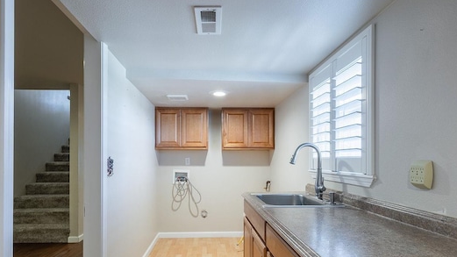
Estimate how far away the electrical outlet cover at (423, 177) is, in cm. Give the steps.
Endpoints: (423, 160), (423, 189)
True size ~ 14.2 cm
Size in the image = 189 - 160 = 29 px
Focal length ~ 240 px
Distance = focal length * true size / size in the image = 240 * 14.2 / 29 = 117.5 cm
